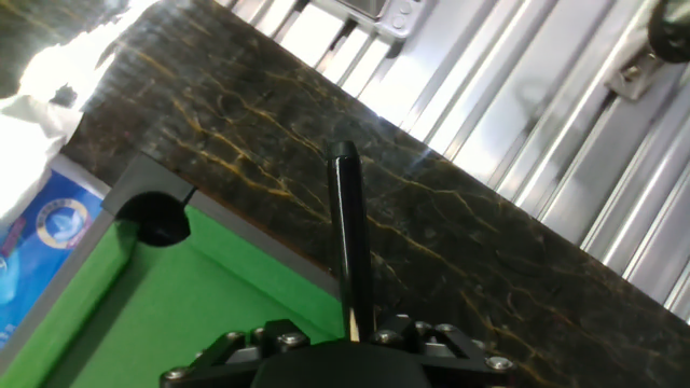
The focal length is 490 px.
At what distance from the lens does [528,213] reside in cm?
36.7

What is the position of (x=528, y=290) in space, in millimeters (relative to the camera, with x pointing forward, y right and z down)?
(359, 133, 74)

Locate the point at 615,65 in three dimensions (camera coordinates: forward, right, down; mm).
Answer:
(382, 208, -97)

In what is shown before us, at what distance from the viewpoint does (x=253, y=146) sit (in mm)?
355

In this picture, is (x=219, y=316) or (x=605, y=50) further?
(x=605, y=50)

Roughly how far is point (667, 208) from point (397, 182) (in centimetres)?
21.1

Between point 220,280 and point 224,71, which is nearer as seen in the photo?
point 220,280

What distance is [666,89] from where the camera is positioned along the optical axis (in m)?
0.39

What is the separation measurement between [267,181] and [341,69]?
10.1 cm

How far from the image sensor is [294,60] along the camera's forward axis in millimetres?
363

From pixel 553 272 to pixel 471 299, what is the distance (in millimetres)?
65

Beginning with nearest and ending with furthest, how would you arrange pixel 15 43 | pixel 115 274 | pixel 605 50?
1. pixel 115 274
2. pixel 15 43
3. pixel 605 50

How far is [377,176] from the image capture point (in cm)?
35.9

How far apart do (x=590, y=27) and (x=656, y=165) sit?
119 millimetres

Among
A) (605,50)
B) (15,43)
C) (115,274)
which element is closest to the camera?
(115,274)

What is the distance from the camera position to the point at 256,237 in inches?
11.05

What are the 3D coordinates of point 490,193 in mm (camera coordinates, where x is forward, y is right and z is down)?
(364, 106, 3)

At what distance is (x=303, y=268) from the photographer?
11.08 inches

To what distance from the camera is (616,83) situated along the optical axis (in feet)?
1.24

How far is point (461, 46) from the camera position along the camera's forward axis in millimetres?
376

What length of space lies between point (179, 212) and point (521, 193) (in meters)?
0.24

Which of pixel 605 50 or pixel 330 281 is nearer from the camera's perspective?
pixel 330 281

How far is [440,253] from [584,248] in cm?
11.1
